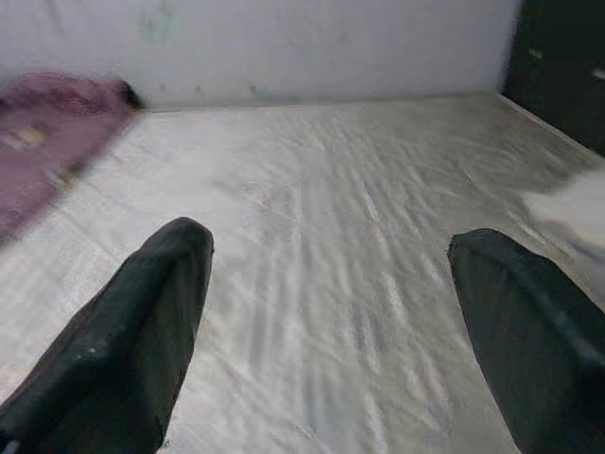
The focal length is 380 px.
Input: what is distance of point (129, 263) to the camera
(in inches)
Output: 2.9
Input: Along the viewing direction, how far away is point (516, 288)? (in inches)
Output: 2.9
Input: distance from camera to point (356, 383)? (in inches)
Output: 18.3
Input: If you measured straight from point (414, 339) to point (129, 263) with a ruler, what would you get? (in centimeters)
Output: 49.9
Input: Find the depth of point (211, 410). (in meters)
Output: 0.445
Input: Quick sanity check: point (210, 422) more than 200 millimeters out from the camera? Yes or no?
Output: yes
